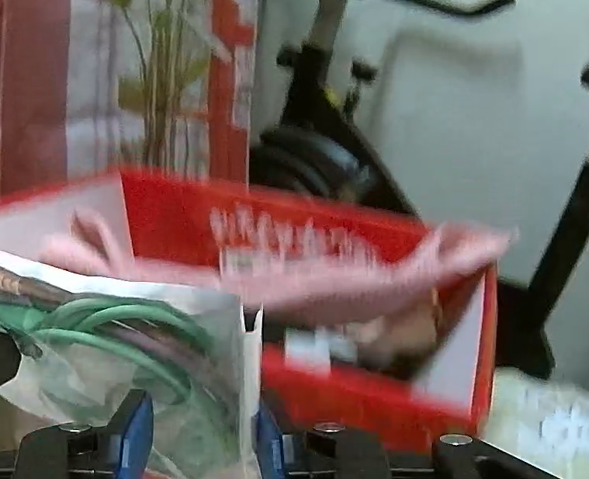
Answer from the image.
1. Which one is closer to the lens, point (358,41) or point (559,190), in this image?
point (559,190)
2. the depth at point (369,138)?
139cm
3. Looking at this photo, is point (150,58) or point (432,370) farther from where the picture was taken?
point (150,58)
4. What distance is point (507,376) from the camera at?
48cm
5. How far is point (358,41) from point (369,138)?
24cm
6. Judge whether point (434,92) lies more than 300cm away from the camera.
no
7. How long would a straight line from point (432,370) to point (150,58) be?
74cm
